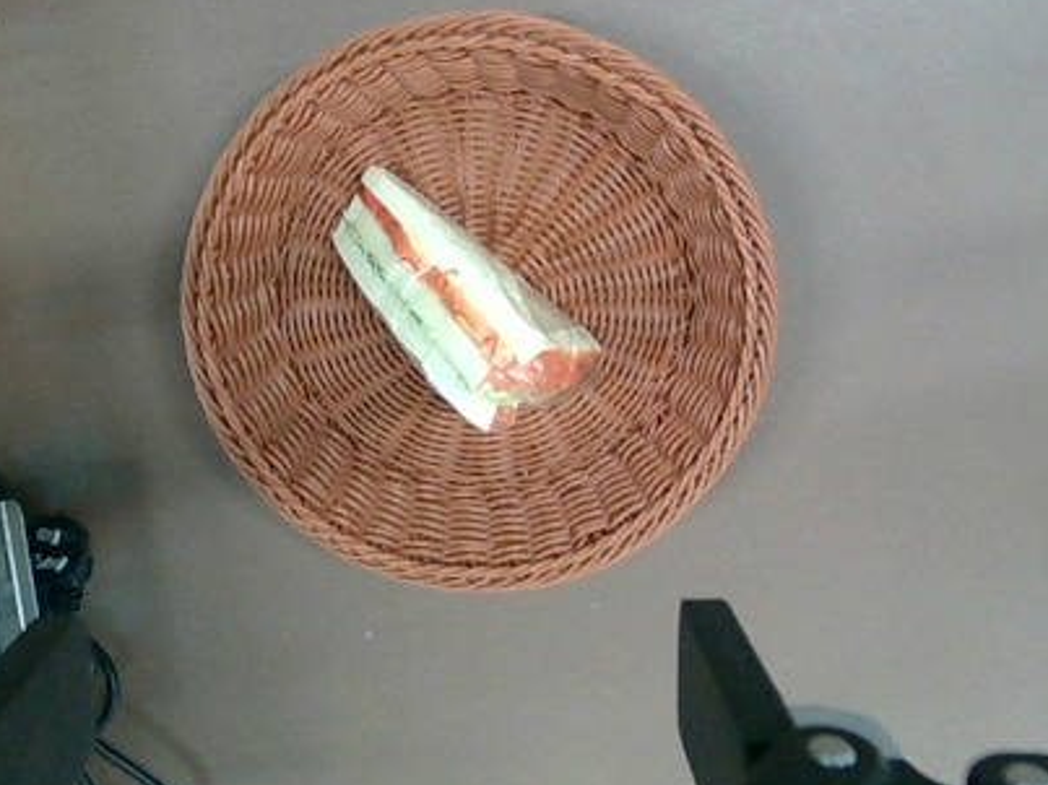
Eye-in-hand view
Q1. Does the width of the round wicker basket located at [284, 414] exceed 10 centimetres?
a: Yes
b: No
A1. a

Q2. The round wicker basket located at [284, 414] — depth?
a: 16.0 centimetres
b: 24.0 centimetres
c: 36.0 centimetres
d: 53.9 centimetres
A2. d

Q3. how far is it the sandwich located at [461, 305] to the round wicker basket located at [284, 414]
a: 15.1 centimetres
b: 30.8 centimetres
A3. a

